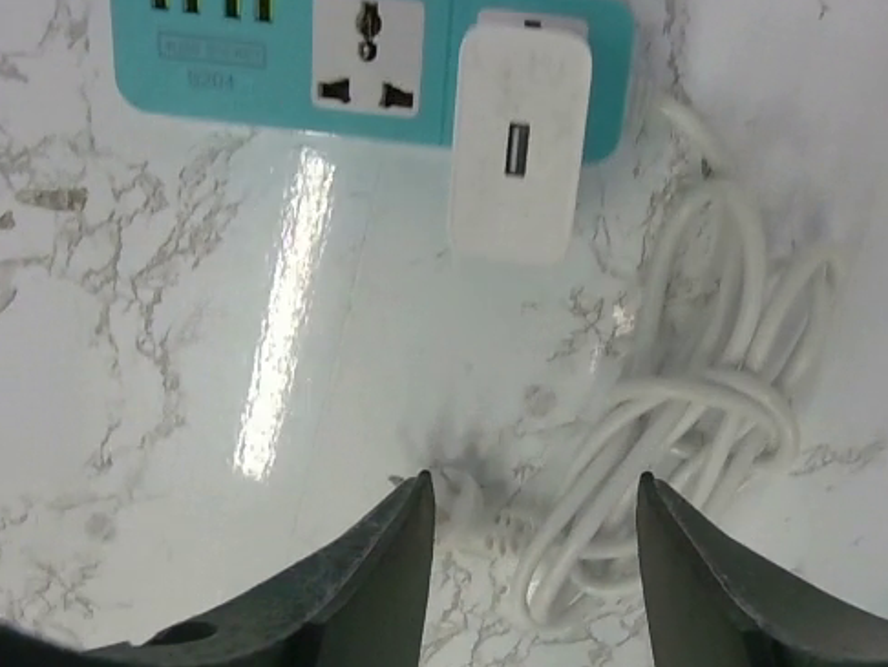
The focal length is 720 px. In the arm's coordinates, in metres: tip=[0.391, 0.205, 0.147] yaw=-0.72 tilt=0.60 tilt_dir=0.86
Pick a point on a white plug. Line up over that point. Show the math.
White plug: pixel (523, 81)
Where the gripper would land: (540, 359)
Gap right in the picture ≈ -0.002 m
Gap up in the picture ≈ 0.086 m
Picture right, in the arm's axes = (cos(yaw), sin(yaw)) = (cos(-0.72), sin(-0.72)) = (0.752, -0.659)
Picture up, in the arm's axes = (-sin(yaw), cos(yaw)) = (0.659, 0.752)
Move = gap right · picture right + gap up · picture up = -0.002 · (0.752, -0.659) + 0.086 · (0.659, 0.752) = (0.055, 0.066) m
New position = tip + move = (0.391, 0.205) + (0.055, 0.066) = (0.446, 0.271) m
Distance to move = √(0.055² + 0.066²) = 0.086 m
Lined up before the move (within 0.02 m)? 0.086 ≥ 0.02, so no
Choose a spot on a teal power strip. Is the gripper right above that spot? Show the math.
Teal power strip: pixel (333, 46)
Where the gripper would land: (540, 359)
Gap right in the picture ≈ -0.062 m
Gap up in the picture ≈ 0.105 m
Picture right, in the arm's axes = (cos(yaw), sin(yaw)) = (cos(-0.72), sin(-0.72)) = (0.752, -0.659)
Picture up, in the arm's axes = (-sin(yaw), cos(yaw)) = (0.659, 0.752)
Move = gap right · picture right + gap up · picture up = -0.062 · (0.752, -0.659) + 0.105 · (0.659, 0.752) = (0.023, 0.120) m
New position = tip + move = (0.391, 0.205) + (0.023, 0.120) = (0.414, 0.325) m
Distance to move = √(0.023² + 0.120²) = 0.122 m
Lined up (within 0.02 m)? 0.122 ≥ 0.02, so no
